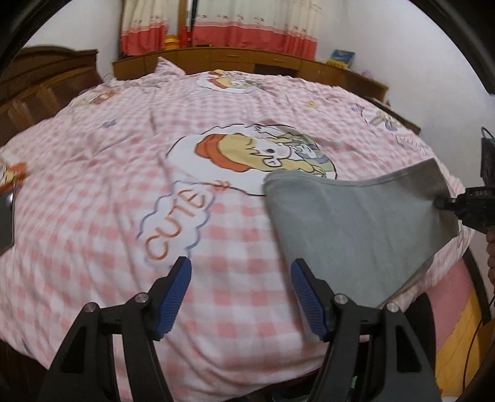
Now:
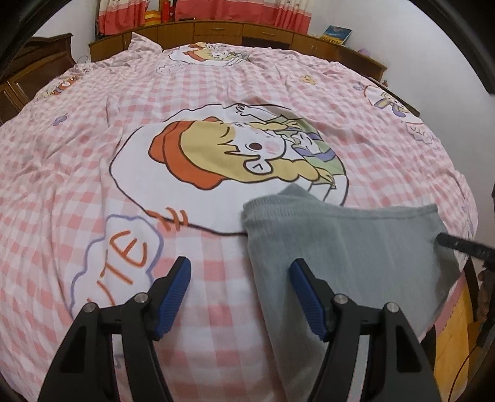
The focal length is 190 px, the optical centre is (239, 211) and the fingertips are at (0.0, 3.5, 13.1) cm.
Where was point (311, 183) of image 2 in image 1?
[307, 173]
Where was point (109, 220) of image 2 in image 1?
[176, 184]
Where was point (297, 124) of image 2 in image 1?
[300, 139]
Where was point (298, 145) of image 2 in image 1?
[300, 151]
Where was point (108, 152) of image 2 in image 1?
[163, 149]
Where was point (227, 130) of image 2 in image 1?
[250, 141]
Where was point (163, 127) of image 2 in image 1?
[203, 137]
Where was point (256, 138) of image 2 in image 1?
[270, 146]
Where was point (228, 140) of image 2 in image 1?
[251, 146]
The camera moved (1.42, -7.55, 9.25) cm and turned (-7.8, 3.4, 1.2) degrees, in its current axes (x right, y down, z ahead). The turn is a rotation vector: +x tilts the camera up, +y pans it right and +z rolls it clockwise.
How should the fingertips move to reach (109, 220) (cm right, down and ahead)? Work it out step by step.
Same point in image 1: (176, 184)
Lens distortion: too large to triangulate
Depth by eye ~ 13.9 cm
Right of the camera ~ -11.5 cm
Down from the camera ~ 0.9 cm
From the fingertips = (right, down, depth) - fingertips = (-11.5, 0.9, 13.9) - (0.0, 3.5, 13.1) = (-11.5, -2.6, 0.8) cm
If I closed now, would that point be between the fingertips? no
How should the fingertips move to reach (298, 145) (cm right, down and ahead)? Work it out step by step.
Same point in image 1: (300, 151)
Lens distortion: small
Corrected for the turn = (300, 151) rotated by (7.8, -3.4, -1.2) degrees = (289, 121)
Parallax in y = 121 - 145 = -24 px
Pixels from centre = 121 - 211 = -90 px
Depth = (focal length * move down - pixels from centre * move ahead) / parallax = (190 * (-7.55) - (-90) * 9.25) / (-24) = (-1434.5 - (-832.5)) / (-24) = -602 / (-24) = 25.1 cm
Right of the camera ~ 8.4 cm
Down from the camera ~ -9.5 cm
From the fingertips = (right, down, depth) - fingertips = (8.4, -9.5, 25.1) - (0.0, 3.5, 13.1) = (8.4, -13.0, 12.0) cm
If I closed now, would that point be between the fingertips? no
